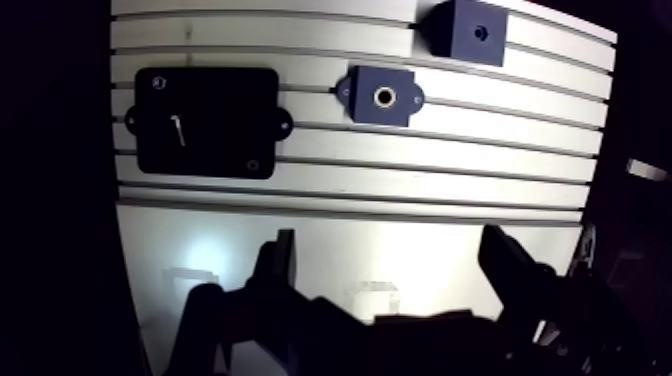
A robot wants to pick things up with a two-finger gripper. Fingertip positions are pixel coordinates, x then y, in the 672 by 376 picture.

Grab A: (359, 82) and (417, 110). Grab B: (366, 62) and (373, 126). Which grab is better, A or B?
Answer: B

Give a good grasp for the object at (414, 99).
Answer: [[377, 127], [384, 62]]

